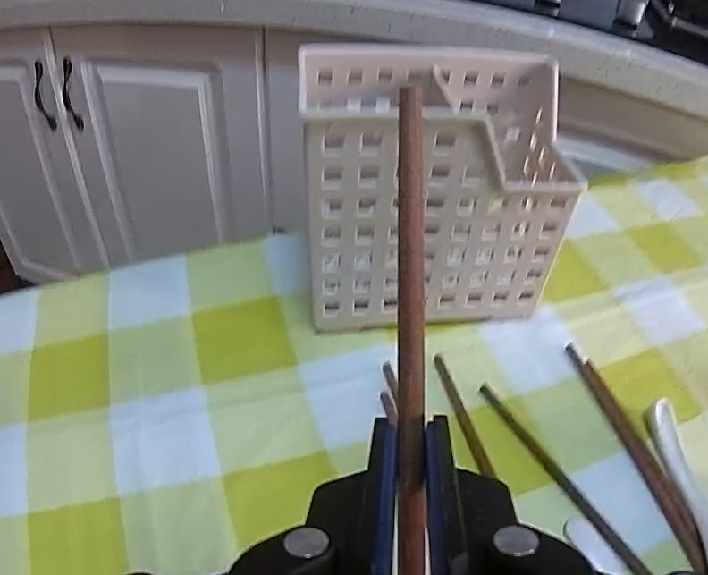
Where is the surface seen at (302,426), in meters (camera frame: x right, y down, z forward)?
(-0.028, 0.073, 0.285)

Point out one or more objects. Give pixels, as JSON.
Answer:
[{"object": "utensil basket", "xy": [433, 214]}]

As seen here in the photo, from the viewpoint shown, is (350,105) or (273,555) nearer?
(273,555)

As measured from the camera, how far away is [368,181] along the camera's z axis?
25.5 cm

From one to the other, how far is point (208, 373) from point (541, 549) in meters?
0.263

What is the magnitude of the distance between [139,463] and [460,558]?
0.237m

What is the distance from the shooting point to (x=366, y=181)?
0.838 ft

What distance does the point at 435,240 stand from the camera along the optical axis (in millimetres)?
285

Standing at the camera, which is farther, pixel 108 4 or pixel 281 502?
pixel 108 4

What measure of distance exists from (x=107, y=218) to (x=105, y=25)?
1.265ft

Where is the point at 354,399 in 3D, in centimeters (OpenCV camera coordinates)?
(0.0, 6.1, 29.8)

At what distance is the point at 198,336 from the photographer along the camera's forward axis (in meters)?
0.327

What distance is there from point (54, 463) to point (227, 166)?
1.925 ft

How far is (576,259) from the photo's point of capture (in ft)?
1.273

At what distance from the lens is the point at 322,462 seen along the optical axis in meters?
0.270

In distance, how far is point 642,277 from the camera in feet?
1.233

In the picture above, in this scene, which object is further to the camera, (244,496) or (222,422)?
(222,422)

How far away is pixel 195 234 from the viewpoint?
904 mm
